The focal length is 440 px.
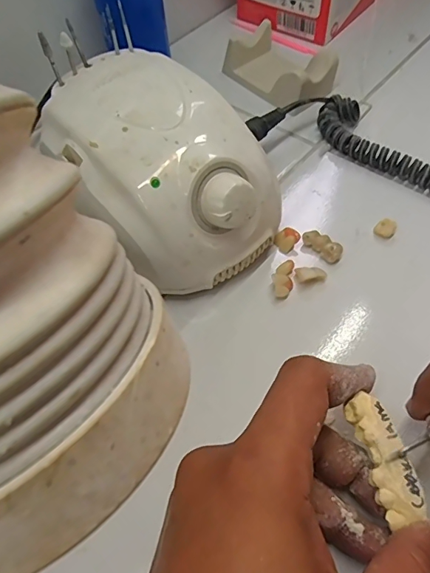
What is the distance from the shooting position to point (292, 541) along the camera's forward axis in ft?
0.446

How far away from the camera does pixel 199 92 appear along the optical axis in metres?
0.250

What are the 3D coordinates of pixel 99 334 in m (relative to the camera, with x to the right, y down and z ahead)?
(-0.016, 0.007, 0.063)

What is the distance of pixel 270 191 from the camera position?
25.8 cm

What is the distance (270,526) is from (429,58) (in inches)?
23.90

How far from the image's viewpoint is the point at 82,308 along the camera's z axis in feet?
0.199

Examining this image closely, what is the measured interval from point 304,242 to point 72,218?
8.98 inches

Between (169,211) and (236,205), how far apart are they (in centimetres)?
3.5

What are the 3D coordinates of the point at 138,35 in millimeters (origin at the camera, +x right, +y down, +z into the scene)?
(-56, -185, 327)

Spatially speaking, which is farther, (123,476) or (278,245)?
(278,245)

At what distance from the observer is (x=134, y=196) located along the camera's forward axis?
231 millimetres

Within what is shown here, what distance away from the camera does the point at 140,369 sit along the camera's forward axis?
6.7cm

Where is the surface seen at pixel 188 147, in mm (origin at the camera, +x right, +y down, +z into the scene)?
(-14, -73, 232)

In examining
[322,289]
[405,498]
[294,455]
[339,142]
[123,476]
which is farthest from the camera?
[339,142]

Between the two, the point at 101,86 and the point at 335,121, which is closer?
the point at 101,86

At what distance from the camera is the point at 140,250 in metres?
0.244

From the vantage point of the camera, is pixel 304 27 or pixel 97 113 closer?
pixel 97 113

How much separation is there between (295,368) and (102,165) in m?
0.144

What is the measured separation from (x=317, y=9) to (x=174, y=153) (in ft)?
0.852

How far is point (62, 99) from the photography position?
0.253 metres

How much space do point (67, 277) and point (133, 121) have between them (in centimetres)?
19.6

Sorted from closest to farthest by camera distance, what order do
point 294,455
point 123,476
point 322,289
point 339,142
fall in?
point 123,476
point 294,455
point 322,289
point 339,142

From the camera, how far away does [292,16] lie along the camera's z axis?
40.5cm
